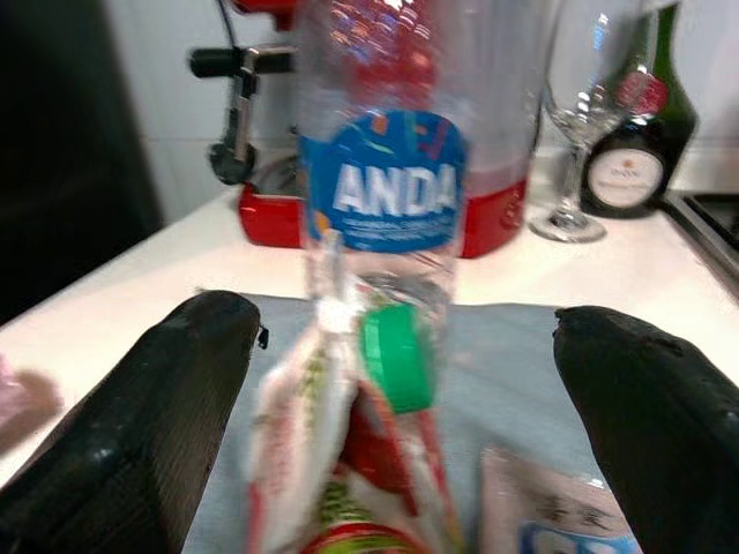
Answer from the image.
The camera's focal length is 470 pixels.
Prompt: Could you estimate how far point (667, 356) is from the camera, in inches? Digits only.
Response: 2.8

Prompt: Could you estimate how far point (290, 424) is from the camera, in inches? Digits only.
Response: 5.6

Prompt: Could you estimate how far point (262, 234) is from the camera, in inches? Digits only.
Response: 16.5

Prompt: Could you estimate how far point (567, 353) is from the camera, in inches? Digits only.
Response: 3.8

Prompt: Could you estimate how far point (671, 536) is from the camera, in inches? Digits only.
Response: 2.7

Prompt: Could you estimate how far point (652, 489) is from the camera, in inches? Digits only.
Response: 2.8

